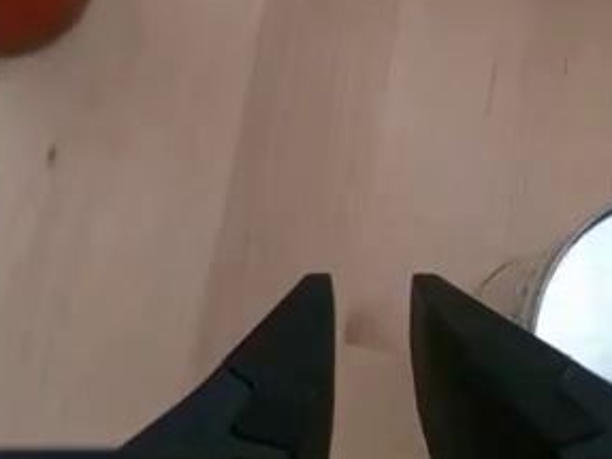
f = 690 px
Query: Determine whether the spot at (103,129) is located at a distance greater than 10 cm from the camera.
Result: Yes
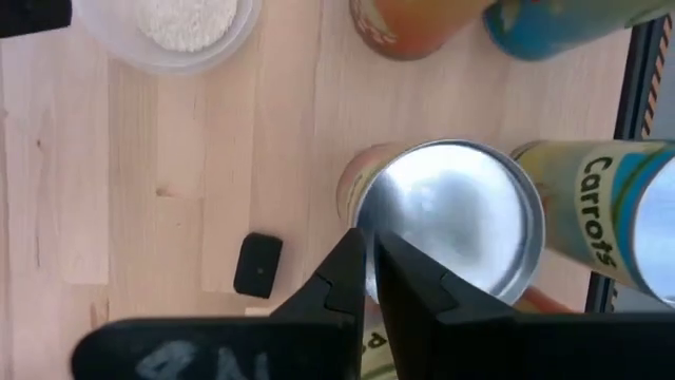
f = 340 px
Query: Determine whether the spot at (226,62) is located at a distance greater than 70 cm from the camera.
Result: No
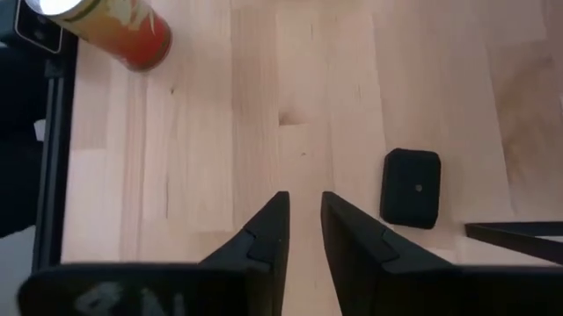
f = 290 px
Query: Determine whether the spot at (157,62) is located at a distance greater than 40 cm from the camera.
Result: No
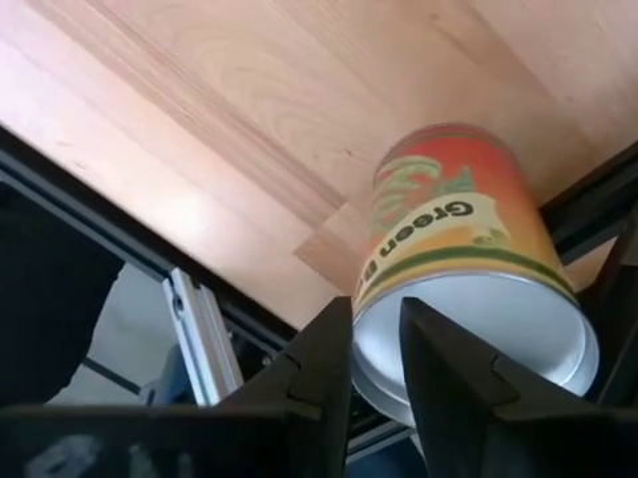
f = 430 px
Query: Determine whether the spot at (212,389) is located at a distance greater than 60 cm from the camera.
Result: No
